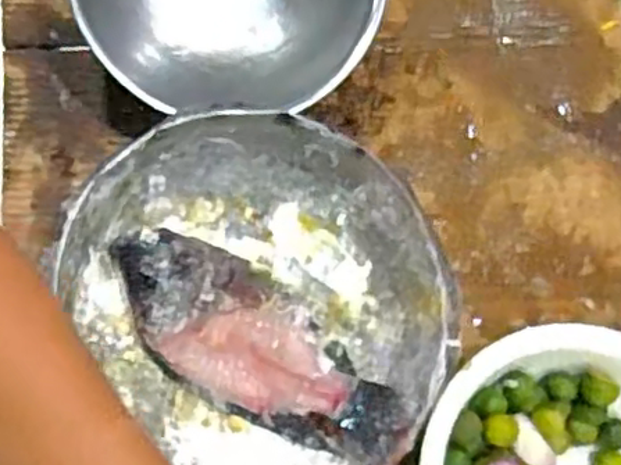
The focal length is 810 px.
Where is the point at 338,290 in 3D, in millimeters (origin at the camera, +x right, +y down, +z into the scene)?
(19, 46, 654)

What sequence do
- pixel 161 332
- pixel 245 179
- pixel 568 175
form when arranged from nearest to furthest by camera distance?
pixel 161 332 → pixel 245 179 → pixel 568 175

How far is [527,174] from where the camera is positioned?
28.46 inches

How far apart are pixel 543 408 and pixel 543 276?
0.12 m

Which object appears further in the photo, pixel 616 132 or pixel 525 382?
pixel 616 132

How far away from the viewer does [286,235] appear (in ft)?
2.16

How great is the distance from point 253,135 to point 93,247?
15.4cm

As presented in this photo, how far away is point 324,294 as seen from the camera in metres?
0.66

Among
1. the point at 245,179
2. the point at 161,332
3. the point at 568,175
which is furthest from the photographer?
the point at 568,175

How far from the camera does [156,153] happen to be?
60.0 cm

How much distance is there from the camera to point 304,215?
0.66 meters

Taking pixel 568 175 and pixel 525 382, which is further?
pixel 568 175

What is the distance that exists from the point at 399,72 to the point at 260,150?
0.17m

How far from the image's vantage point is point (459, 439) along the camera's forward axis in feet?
1.98

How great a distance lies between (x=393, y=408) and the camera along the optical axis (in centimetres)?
57.3

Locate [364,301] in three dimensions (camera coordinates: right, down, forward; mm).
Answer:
(39, 54, 649)

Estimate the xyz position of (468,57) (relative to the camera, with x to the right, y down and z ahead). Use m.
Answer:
(0.137, -0.157, 0.753)

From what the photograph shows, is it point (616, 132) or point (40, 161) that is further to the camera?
point (616, 132)

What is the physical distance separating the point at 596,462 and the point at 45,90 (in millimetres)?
519

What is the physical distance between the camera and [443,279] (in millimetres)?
595

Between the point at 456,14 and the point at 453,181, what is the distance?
0.534ft

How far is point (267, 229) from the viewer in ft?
2.17

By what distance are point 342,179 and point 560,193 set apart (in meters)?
0.20
